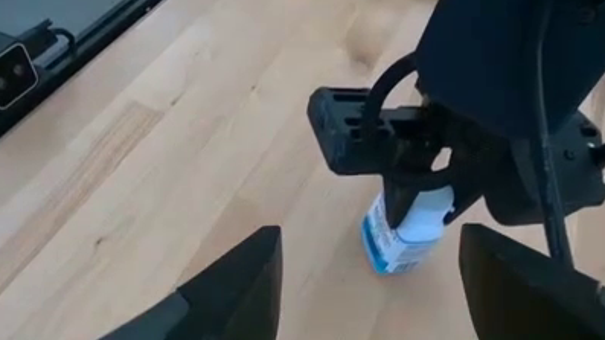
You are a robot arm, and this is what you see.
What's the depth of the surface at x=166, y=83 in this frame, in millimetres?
468 mm from the camera.
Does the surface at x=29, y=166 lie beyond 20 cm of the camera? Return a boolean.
True
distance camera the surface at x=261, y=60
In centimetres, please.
That's 50.4 cm.
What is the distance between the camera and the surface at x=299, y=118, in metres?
Maybe 0.465 m.
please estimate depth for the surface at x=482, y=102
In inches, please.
I'd say 6.9 in.
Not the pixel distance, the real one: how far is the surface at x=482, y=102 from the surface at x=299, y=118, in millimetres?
approx 298 mm
